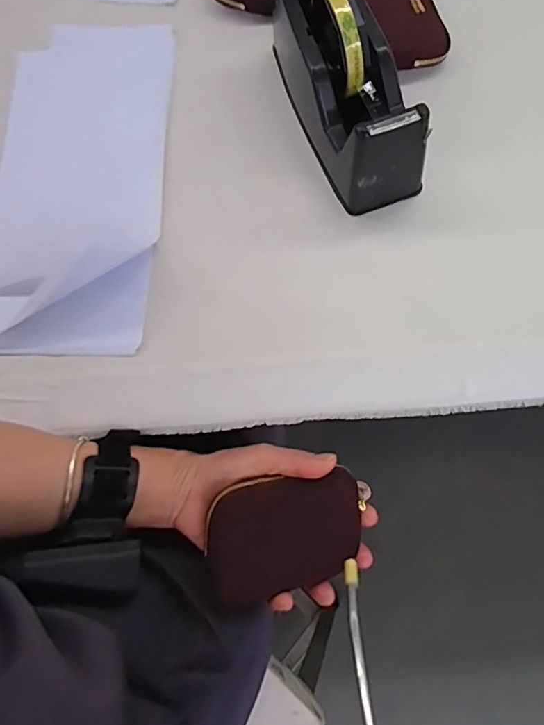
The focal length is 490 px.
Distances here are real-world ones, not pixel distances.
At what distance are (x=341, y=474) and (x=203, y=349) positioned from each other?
143mm

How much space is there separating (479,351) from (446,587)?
921mm

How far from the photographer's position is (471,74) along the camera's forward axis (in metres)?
0.422

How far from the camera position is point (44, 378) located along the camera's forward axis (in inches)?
15.61

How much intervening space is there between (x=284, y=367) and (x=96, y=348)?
14.4cm

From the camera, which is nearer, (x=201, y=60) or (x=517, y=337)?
(x=517, y=337)

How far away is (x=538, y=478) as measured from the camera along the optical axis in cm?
105.6

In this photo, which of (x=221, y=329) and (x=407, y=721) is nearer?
(x=221, y=329)

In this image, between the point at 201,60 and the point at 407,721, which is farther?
the point at 407,721

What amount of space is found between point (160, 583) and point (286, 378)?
174mm

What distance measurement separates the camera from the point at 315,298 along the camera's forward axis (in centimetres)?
40.1

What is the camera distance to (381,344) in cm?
37.6

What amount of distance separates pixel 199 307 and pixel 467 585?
99.2 centimetres

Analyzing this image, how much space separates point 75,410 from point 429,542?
3.191ft

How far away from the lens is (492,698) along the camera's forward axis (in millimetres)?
1019

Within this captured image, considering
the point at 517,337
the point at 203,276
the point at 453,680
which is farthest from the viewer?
the point at 453,680

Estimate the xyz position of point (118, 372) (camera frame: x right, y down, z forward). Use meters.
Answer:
(-0.114, 0.005, 0.391)

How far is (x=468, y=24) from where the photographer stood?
1.416 ft

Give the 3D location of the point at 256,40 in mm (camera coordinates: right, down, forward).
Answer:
(-17, -316, 449)

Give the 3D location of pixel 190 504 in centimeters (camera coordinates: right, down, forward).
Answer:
(-5.8, 10.0, 38.7)

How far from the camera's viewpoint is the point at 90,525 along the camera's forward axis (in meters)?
0.362

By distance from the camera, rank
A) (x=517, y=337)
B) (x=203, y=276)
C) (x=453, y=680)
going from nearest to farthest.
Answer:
(x=517, y=337) → (x=203, y=276) → (x=453, y=680)

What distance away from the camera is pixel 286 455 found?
1.248ft
